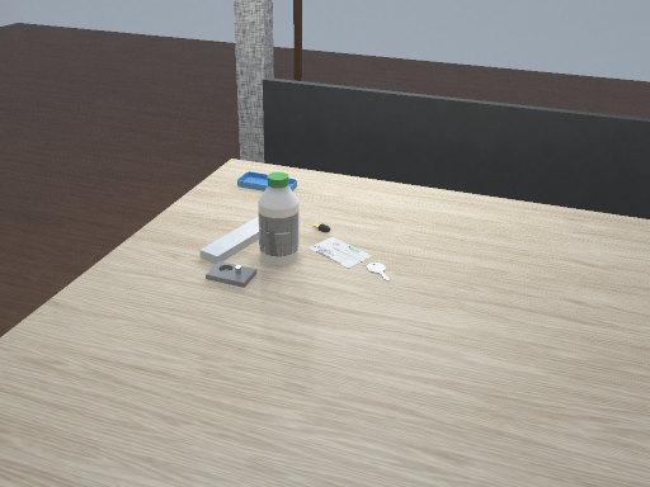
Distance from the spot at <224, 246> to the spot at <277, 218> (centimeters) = 11
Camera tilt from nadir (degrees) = 61
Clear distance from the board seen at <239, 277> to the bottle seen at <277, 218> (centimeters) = 3
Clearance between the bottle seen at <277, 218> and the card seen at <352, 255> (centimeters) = 2
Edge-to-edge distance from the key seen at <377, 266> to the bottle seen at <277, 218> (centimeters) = 11
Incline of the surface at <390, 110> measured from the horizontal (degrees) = 90
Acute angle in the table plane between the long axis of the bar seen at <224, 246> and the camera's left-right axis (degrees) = 56
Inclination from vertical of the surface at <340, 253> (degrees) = 90
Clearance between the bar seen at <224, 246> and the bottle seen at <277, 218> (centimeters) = 3
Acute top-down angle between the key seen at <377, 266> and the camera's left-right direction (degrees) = 50
